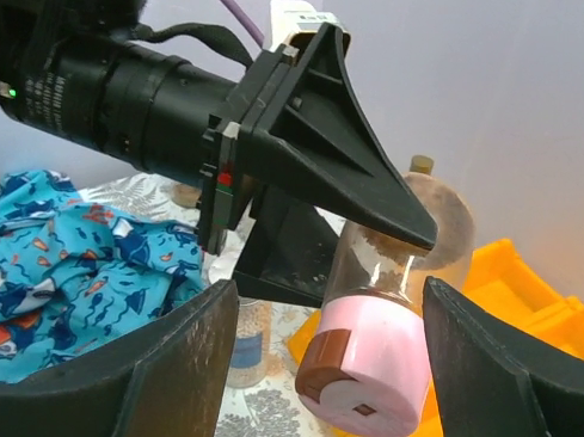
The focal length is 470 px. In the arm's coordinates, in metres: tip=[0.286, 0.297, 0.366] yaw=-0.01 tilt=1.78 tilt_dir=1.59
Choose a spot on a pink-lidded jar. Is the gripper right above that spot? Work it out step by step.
Pink-lidded jar: at (363, 379)
Where the gripper would land: (321, 340)
Error right in the image ~ 0.014 m
Error up in the image ~ -0.015 m
Image right, in the arm's axes = (cos(yaw), sin(yaw)) = (cos(-0.01), sin(-0.01)) = (1.000, -0.010)
Image up, in the arm's axes = (-sin(yaw), cos(yaw)) = (0.010, 1.000)
Move = error right * image right + error up * image up = 0.014 * (1.000, -0.010) + (-0.015) * (0.010, 1.000) = (0.014, -0.015) m
Goal = tip + move = (0.286, 0.297) + (0.014, -0.015) = (0.300, 0.282) m
Length of the move = sqrt(0.014**2 + (-0.015)**2) = 0.021 m
Lined up (within 0.02 m)? 0.021 >= 0.02, so no
